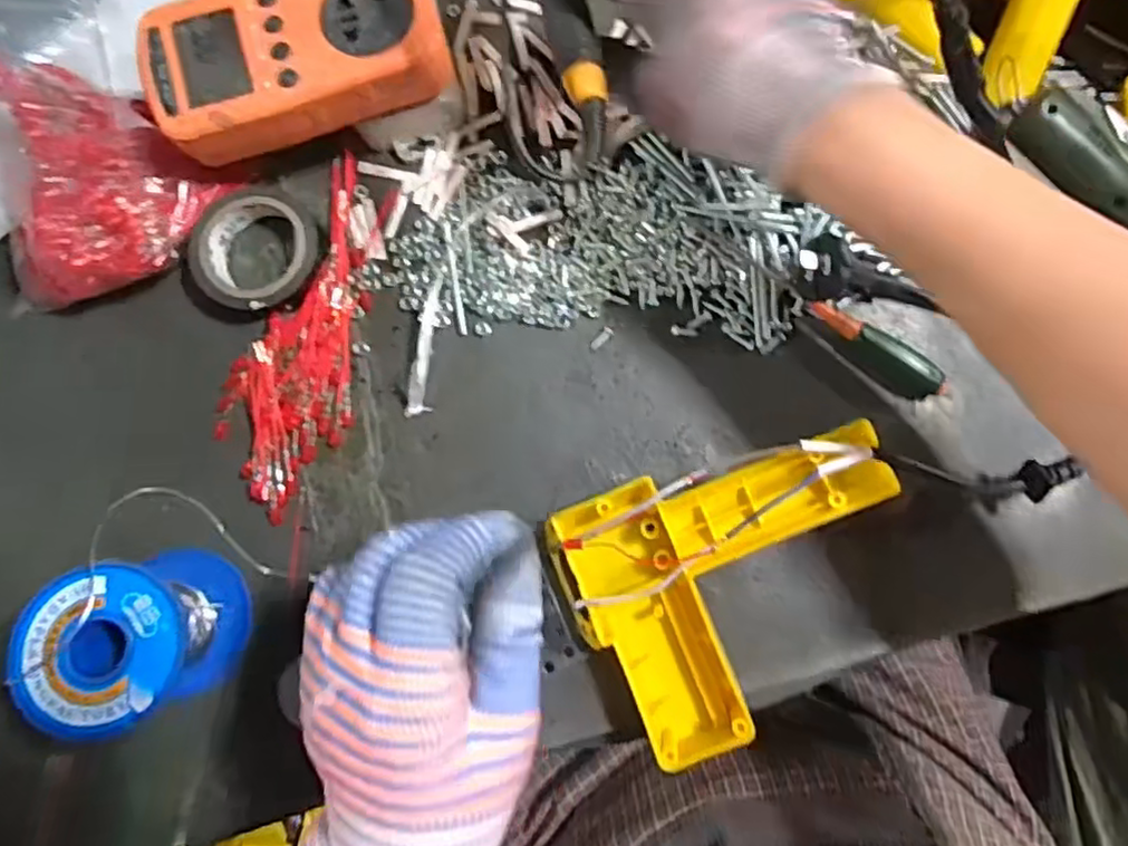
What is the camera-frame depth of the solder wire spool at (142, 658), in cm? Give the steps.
Edges: (7, 696), (246, 581)
Physical size across the view ≈ 10.9 cm
Apparent size = √((246 - 7)² + (696 - 581)²) = 265 px
Focal length ≈ 720 px
Depth = focal length · physical size / apparent size = 720 · 10.9 / 265 = 29.6 cm
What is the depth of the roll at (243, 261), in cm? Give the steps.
Edges: (183, 252), (320, 252)
Physical size across the view ≈ 6.7 cm
Apparent size = 320 - 183 = 137 px
Depth = focal length · physical size / apparent size = 720 · 6.7 / 137 = 35.2 cm
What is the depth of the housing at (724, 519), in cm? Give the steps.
Edges: (575, 623), (901, 490)
Physical size across the view ≈ 15.6 cm
Apparent size = √((901 - 575)² + (623 - 490)²) = 352 px
Depth = focal length · physical size / apparent size = 720 · 15.6 / 352 = 31.9 cm
